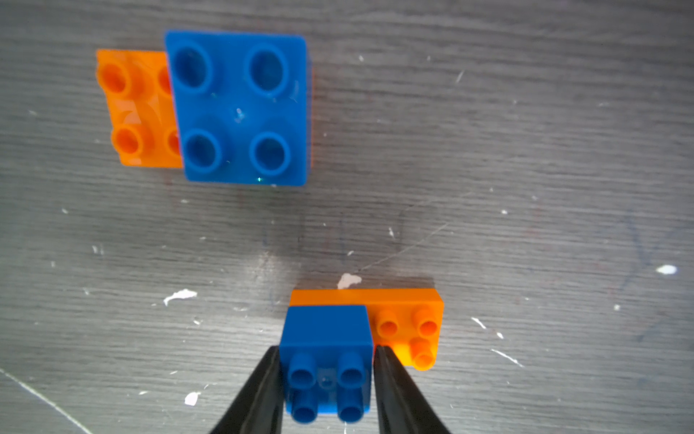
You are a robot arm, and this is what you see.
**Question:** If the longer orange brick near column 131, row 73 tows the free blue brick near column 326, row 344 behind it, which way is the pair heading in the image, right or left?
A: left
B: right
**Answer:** A

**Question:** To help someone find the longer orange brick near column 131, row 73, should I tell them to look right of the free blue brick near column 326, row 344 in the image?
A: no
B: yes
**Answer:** A

